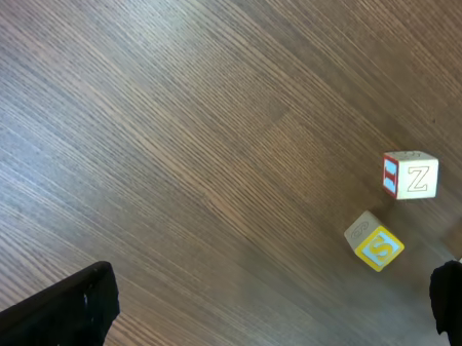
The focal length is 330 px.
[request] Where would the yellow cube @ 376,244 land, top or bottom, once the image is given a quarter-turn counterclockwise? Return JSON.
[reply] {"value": "top"}
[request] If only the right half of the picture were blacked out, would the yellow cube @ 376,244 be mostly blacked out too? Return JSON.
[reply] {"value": "yes"}
